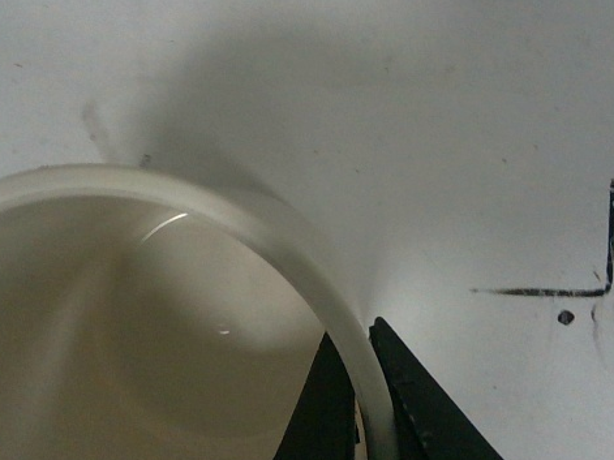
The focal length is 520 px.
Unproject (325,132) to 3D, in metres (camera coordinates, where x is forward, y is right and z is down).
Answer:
(0.168, 0.006, -0.032)

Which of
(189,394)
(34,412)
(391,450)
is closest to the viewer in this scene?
(391,450)

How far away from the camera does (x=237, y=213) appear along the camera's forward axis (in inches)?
3.00

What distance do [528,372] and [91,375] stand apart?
133 mm

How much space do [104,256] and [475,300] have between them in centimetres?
11.4

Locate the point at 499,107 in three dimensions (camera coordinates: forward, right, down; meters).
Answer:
(0.164, 0.061, -0.039)

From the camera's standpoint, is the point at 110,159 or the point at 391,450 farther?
the point at 110,159

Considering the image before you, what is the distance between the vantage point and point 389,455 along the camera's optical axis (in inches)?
3.07

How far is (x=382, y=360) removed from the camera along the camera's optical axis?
0.083 m

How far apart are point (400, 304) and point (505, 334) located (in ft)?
0.112

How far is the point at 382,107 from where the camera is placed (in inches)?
6.55

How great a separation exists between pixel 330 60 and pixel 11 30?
0.112 meters

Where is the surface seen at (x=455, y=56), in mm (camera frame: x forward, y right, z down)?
(165, 47, -55)

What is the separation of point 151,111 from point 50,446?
0.105m

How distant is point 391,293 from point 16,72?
149 millimetres

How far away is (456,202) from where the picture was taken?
16.6cm

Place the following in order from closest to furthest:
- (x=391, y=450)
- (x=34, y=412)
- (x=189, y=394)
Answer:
(x=391, y=450)
(x=34, y=412)
(x=189, y=394)

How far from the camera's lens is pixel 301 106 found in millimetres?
169

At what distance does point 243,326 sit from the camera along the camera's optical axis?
0.522 feet

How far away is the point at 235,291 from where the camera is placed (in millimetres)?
159

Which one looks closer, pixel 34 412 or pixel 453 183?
pixel 34 412

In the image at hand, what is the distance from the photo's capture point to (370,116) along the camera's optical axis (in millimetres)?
167

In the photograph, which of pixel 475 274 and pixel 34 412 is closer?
pixel 34 412
